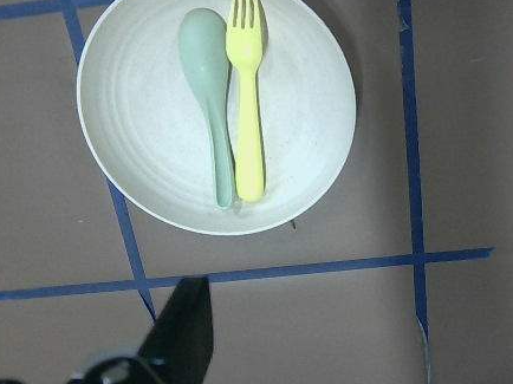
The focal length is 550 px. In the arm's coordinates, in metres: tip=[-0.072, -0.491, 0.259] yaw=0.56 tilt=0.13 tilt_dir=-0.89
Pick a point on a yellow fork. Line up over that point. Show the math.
Yellow fork: at (246, 18)
Spot straight below the gripper: (353, 94)
Error right in the picture: about -0.073 m
Error up in the picture: about 0.054 m
Picture right, in the arm's axes = (cos(yaw), sin(yaw)) = (cos(0.56), sin(0.56)) = (0.847, 0.531)
Picture up, in the arm's axes = (-sin(yaw), cos(yaw)) = (-0.531, 0.847)
Move = error right * picture right + error up * picture up = -0.073 * (0.847, 0.531) + 0.054 * (-0.531, 0.847) = (-0.091, 0.007) m
New position = tip + move = (-0.072, -0.491) + (-0.091, 0.007) = (-0.163, -0.484) m
Distance to move = sqrt((-0.091)^2 + 0.007^2) = 0.091 m
Lined up before moving (within 0.02 m)? 0.091 >= 0.02, so no
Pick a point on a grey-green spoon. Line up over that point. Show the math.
Grey-green spoon: at (203, 27)
Spot straight below the gripper: (353, 94)
Error right in the picture: about -0.106 m
Error up in the picture: about 0.048 m
Picture right, in the arm's axes = (cos(yaw), sin(yaw)) = (cos(0.56), sin(0.56)) = (0.847, 0.531)
Picture up, in the arm's axes = (-sin(yaw), cos(yaw)) = (-0.531, 0.847)
Move = error right * picture right + error up * picture up = -0.106 * (0.847, 0.531) + 0.048 * (-0.531, 0.847) = (-0.115, -0.016) m
New position = tip + move = (-0.072, -0.491) + (-0.115, -0.016) = (-0.187, -0.507) m
Distance to move = sqrt((-0.115)^2 + (-0.016)^2) = 0.116 m
Lined up before moving (within 0.02 m)? 0.116 >= 0.02, so no
